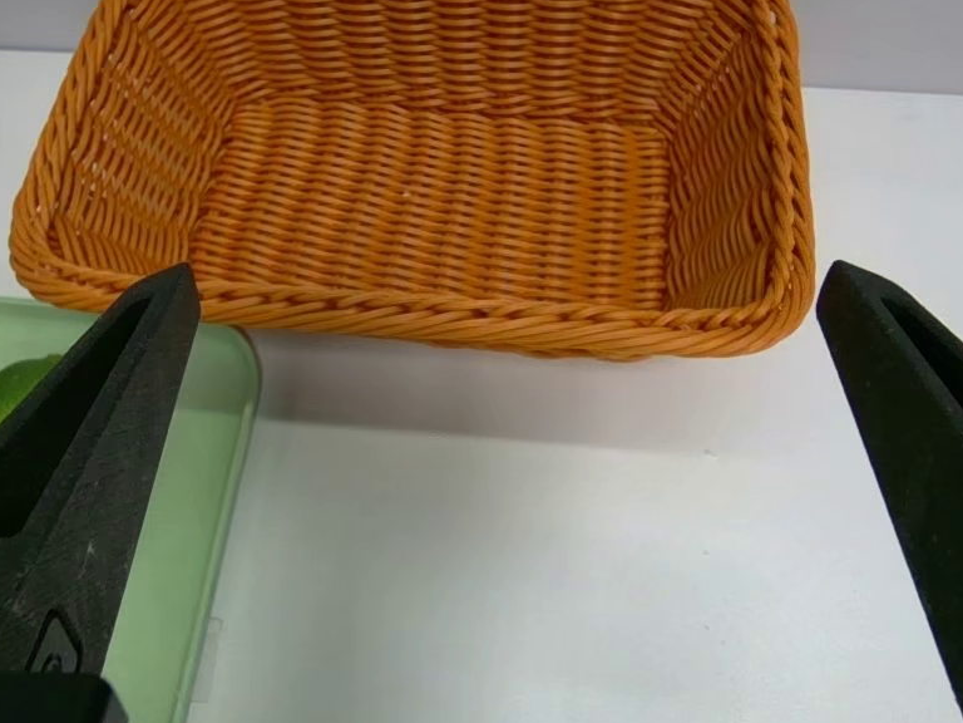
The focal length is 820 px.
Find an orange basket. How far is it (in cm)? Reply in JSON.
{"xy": [448, 132], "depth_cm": 41.2}
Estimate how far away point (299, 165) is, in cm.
40.6
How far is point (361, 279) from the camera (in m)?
0.376
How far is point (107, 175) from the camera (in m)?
0.345
